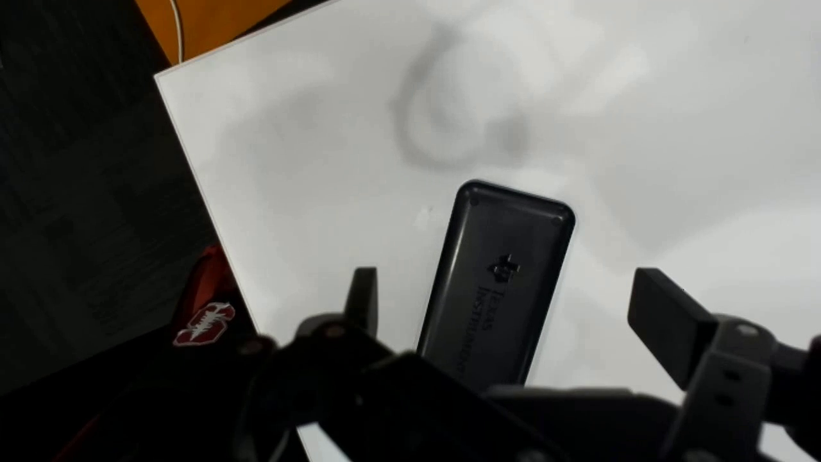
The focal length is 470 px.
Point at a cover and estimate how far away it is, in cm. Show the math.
Pixel: (496, 282)
Endpoints: (436, 274), (550, 304)
Span in pixels = sqrt((550 - 436)^2 + (304 - 274)^2) = 118 px
Physical span ≈ 8.5 cm
Depth = focal length * physical span / span in pixels = 470 * 8.5 / 118 = 33.9 cm
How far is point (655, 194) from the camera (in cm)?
31.9
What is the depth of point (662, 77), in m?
0.30
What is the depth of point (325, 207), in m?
0.36
